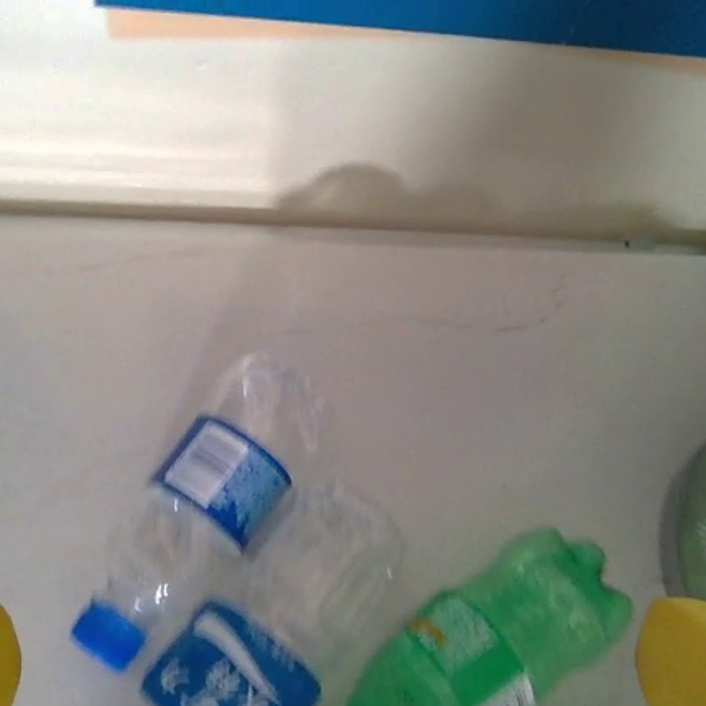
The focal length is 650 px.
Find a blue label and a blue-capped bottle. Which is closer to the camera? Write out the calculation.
Blue label: at (227, 683), depth ≈ 23.9 cm
Blue-capped bottle: at (221, 486), depth ≈ 28.2 cm
Comparison: 23.9 < 28.2
Closer to the camera: blue label
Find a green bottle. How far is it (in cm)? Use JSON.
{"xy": [469, 667], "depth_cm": 25.5}
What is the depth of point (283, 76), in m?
0.363
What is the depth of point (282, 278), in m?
0.410
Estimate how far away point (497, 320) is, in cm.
41.5
